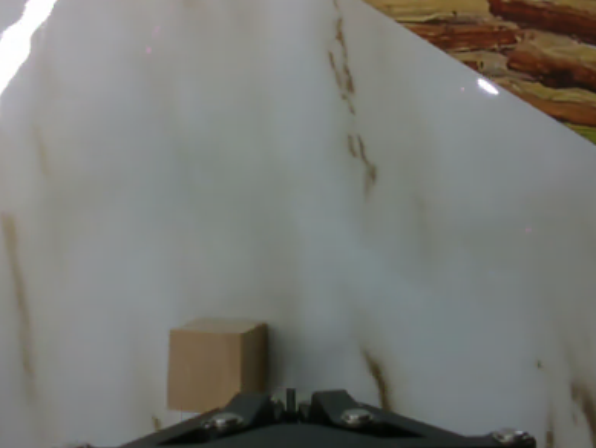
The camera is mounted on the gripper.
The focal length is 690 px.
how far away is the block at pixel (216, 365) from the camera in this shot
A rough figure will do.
about 10in
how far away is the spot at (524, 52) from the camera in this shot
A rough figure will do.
about 11in
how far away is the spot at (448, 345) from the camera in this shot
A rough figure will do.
about 11in
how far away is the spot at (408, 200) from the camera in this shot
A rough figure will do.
about 11in
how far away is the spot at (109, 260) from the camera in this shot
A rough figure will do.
about 12in
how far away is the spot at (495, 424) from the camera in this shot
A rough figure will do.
about 10in
